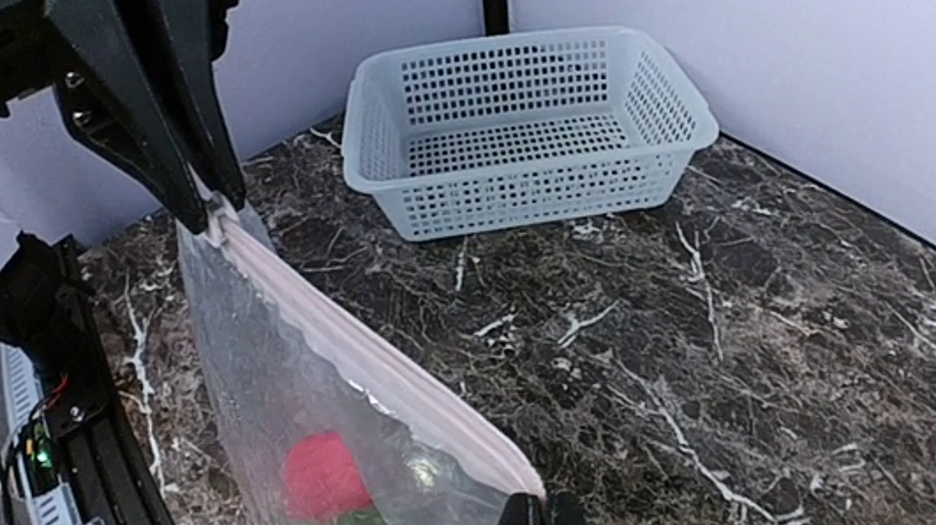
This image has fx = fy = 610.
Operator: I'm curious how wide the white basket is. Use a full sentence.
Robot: The real-world width of the white basket is close to 34.8 cm.
